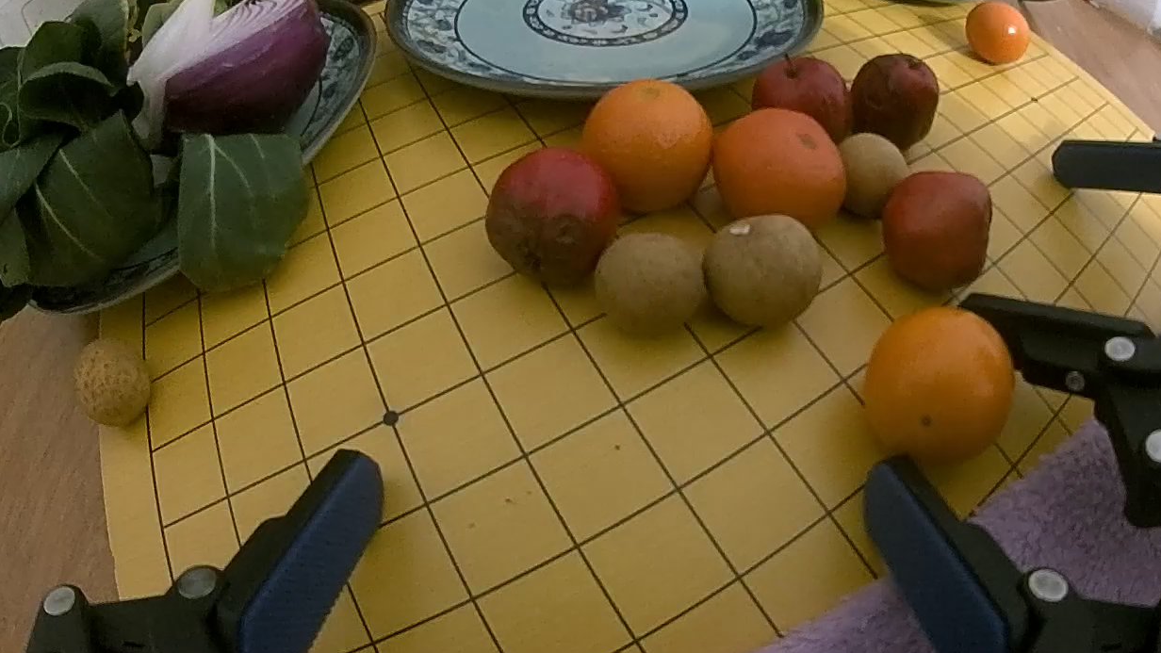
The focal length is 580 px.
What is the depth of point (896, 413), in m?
0.10
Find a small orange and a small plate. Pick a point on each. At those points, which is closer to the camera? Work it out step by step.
Small orange: pixel (648, 134), depth ≈ 13.7 cm
Small plate: pixel (570, 6), depth ≈ 22.0 cm
Compare the depths: 13.7 < 22.0
Closer to the camera: small orange
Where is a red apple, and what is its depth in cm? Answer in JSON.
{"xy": [800, 83], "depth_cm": 15.2}
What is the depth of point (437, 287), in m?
0.14
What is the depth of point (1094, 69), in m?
0.25
